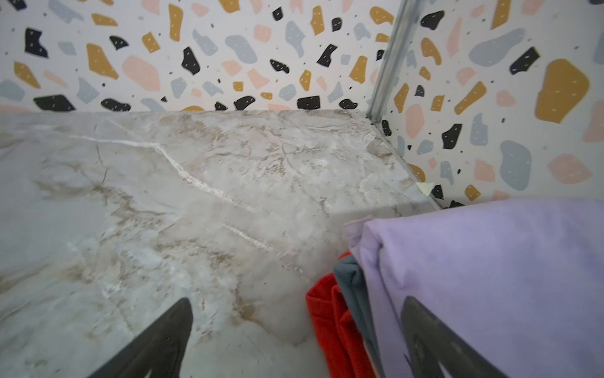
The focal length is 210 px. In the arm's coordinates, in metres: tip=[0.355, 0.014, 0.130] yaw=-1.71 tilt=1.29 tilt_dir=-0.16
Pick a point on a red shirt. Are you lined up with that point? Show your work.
Red shirt: at (326, 314)
Going straight down, the gripper lands at: (285, 363)
Offset right in the image ≈ 0.034 m
Offset up in the image ≈ 0.030 m
Image right, in the arm's axes = (cos(yaw), sin(yaw)) = (cos(-1.71), sin(-1.71)) = (-0.139, -0.990)
Image up, in the arm's axes = (-sin(yaw), cos(yaw)) = (0.990, -0.139)
Move = offset right · image right + offset up · image up = 0.034 · (-0.139, -0.990) + 0.030 · (0.990, -0.139) = (0.025, -0.038) m
New position = tip + move = (0.355, 0.014) + (0.025, -0.038) = (0.380, -0.024) m
Distance to move = √(0.025² + (-0.038)²) = 0.045 m
Lined up (within 0.02 m)? 0.045 ≥ 0.02, so no
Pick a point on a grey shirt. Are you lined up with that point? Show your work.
Grey shirt: at (351, 281)
Going straight down, the gripper lands at: (285, 363)
Offset right in the image ≈ 0.051 m
Offset up in the image ≈ 0.042 m
Image right, in the arm's axes = (cos(yaw), sin(yaw)) = (cos(-1.71), sin(-1.71)) = (-0.139, -0.990)
Image up, in the arm's axes = (-sin(yaw), cos(yaw)) = (0.990, -0.139)
Move = offset right · image right + offset up · image up = 0.051 · (-0.139, -0.990) + 0.042 · (0.990, -0.139) = (0.034, -0.056) m
New position = tip + move = (0.355, 0.014) + (0.034, -0.056) = (0.389, -0.042) m
Distance to move = √(0.034² + (-0.056)²) = 0.066 m
Lined up (within 0.02 m)? 0.066 ≥ 0.02, so no
